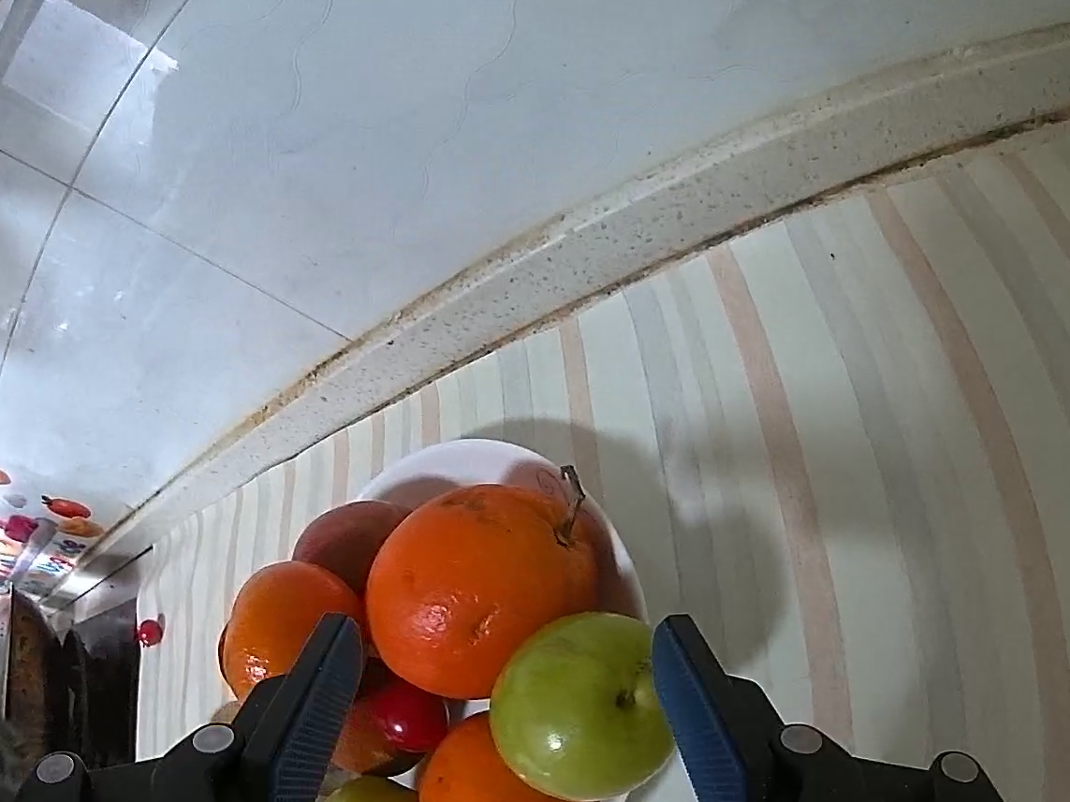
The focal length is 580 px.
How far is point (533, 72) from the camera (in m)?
0.181
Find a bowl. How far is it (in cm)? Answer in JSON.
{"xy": [626, 580], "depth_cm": 19.2}
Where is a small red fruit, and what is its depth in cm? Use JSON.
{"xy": [411, 716], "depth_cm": 19.9}
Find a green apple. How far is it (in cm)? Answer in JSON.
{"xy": [579, 707], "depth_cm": 13.4}
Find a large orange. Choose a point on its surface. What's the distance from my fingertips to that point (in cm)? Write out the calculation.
Where the fingertips would meet: at (507, 635), depth: about 12.9 cm
Large orange: at (472, 590), depth: about 17.6 cm
Forward = object depth - fingertip depth = 17.6 - 12.9 = 4.7 cm
Right of the fingertips: about -1.1 cm
Down from the fingertips: about -0.1 cm
Distance = sqrt(forward^2 + right^2 + down^2) = sqrt(4.7^2 + (-1.1)^2 + (-0.1)^2) = 4.8 cm
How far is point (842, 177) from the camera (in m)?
0.205
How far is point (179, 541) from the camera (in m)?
0.523
